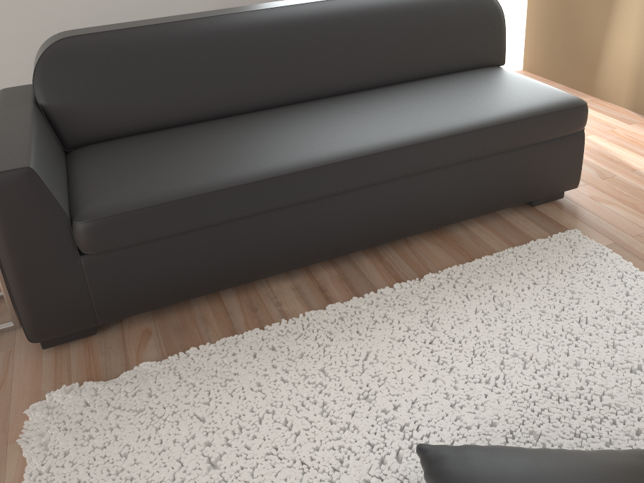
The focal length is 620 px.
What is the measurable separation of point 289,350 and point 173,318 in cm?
47

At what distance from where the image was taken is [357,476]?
5.20 ft

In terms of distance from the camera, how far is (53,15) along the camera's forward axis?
3.00m

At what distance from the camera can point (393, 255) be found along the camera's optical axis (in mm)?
2420

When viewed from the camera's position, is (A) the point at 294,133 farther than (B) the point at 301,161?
Yes

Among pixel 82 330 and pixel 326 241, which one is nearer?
pixel 82 330

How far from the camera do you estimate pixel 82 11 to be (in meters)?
3.04

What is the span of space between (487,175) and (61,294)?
62.3 inches

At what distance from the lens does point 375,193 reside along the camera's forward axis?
226 centimetres

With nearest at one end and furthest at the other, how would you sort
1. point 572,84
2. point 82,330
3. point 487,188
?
point 82,330 < point 487,188 < point 572,84

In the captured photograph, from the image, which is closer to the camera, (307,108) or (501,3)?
(307,108)

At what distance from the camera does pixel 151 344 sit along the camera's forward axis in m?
2.09

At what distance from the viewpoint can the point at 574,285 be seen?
214cm

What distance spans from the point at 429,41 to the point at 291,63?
66 cm

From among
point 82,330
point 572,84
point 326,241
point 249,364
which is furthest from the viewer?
point 572,84

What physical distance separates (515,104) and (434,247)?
65cm

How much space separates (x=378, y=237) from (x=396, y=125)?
16.8 inches

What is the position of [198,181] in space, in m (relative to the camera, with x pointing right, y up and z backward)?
(-0.40, 0.19, -2.00)

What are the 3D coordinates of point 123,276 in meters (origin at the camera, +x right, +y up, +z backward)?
(-0.64, -0.11, -2.03)

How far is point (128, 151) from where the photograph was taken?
2235mm

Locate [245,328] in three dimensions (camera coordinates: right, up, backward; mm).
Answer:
(-252, -285, -2118)

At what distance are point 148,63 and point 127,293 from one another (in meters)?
0.91

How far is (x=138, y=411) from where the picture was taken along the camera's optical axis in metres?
1.81
